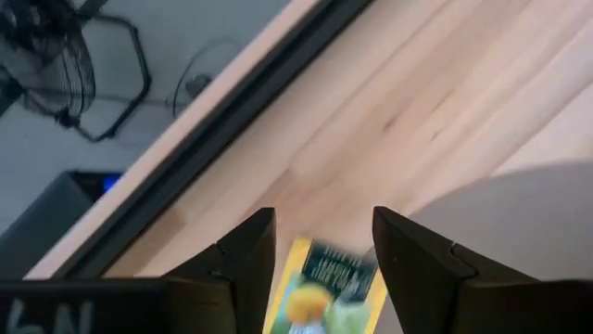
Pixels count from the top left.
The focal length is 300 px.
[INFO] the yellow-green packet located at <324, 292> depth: 18 cm.
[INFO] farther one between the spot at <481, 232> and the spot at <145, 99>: The spot at <145, 99>.
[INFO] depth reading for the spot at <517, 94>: 18 cm.
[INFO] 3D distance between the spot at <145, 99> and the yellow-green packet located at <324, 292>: 113 cm.
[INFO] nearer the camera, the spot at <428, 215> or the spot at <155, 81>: The spot at <428, 215>.
